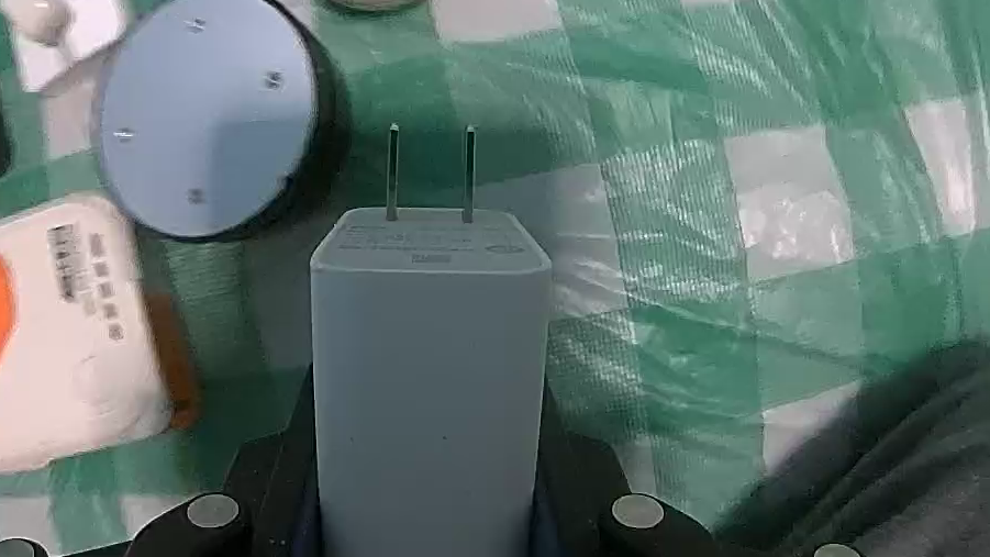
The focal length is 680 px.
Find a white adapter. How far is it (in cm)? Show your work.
Pixel: (430, 303)
Opposite edges: (313, 389), (542, 389)
Apparent size = 542 − 313 = 229 px
Real size ≈ 2.9 cm
Distance from the camera = focal length × real size ÷ apparent size = 680 × 2.9 ÷ 229 = 8.6 cm
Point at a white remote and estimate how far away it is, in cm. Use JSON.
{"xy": [64, 1], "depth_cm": 16.4}
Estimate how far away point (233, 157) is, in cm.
14.1
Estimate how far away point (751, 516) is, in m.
0.15
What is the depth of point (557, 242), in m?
0.15
